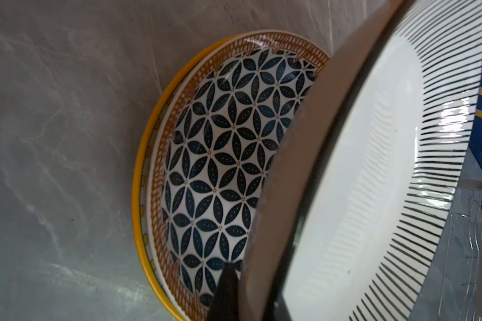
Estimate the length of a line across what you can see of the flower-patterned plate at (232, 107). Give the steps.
Actual span ≈ 15.8 cm
Opposite edges: (160, 287), (266, 31)
Span in the image = √((266 - 160)² + (287 - 31)²) = 277 px
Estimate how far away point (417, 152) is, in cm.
18.7
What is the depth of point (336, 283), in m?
0.171
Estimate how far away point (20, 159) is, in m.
0.147
